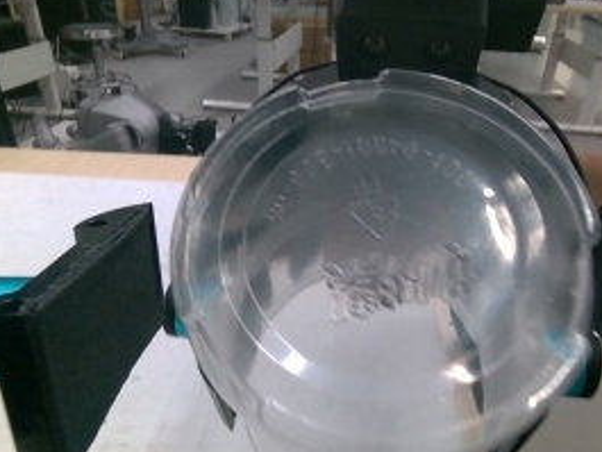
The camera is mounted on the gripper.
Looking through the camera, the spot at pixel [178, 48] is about 151.9 inches away.
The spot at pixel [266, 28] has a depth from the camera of 101.8 inches.
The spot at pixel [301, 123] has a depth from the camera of 3.9 inches.
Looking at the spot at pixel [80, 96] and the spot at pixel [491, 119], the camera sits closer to the spot at pixel [491, 119].
